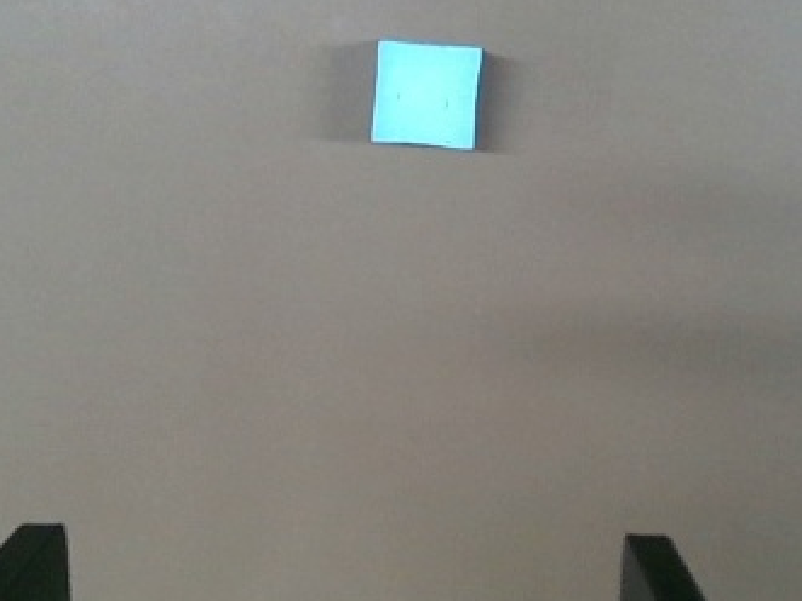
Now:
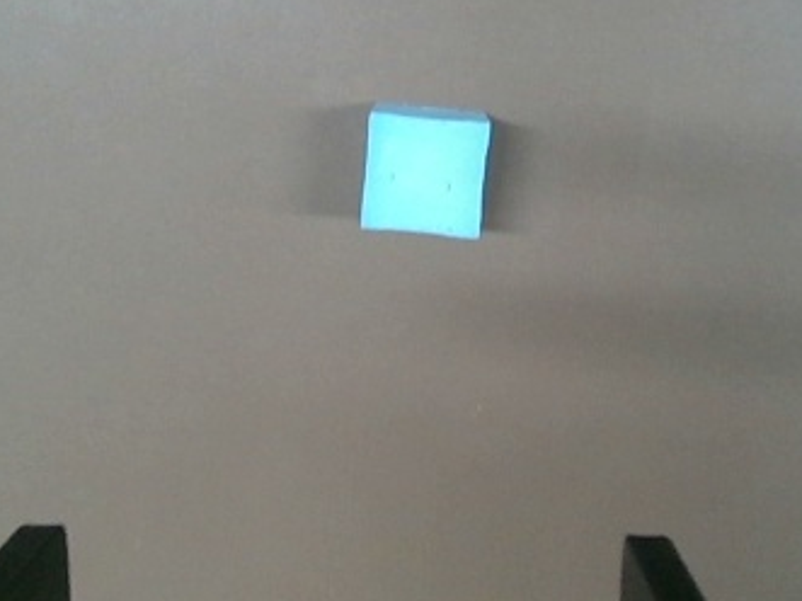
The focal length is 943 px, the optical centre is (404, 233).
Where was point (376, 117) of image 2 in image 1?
[384, 46]
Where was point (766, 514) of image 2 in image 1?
[733, 403]
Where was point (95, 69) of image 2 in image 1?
[141, 13]
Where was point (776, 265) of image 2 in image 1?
[735, 178]
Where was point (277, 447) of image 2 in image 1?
[300, 347]
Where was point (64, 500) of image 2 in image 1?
[113, 398]
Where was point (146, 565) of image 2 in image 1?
[185, 457]
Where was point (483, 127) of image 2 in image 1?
[476, 52]
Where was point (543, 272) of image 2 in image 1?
[532, 187]
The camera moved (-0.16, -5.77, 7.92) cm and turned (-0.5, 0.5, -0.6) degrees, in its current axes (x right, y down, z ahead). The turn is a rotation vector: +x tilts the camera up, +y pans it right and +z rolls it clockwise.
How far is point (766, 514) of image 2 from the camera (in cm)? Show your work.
Same point in image 1: (733, 403)
Lens distortion: small
Without the rotation = (733, 403) rotated by (0.5, -0.5, 0.6) degrees = (722, 397)
Parallax in y = 397 - 514 = -117 px
Pixels from centre = 397 - 233 = 164 px
Depth = (focal length · move down - pixels from centre · move ahead) / parallax = (943 · (-5.77) - 164 · 7.92) / (-117) = (-5441.11 - 1298.88) / (-117) = -6739.99 / (-117) = 57.6 cm
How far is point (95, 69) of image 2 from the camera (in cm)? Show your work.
Same point in image 1: (141, 13)
Lens distortion: small
Without the rotation = (141, 13) rotated by (0.5, -0.5, 0.6) degrees = (134, 1)
Parallax in y = 1 - 69 = -68 px
Pixels from centre = 1 - 233 = -232 px
Depth = (focal length · move down - pixels from centre · move ahead) / parallax = (943 · (-5.77) - (-232) · 7.92) / (-68) = (-5441.11 - (-1837.44)) / (-68) = -3603.67 / (-68) = 53.0 cm
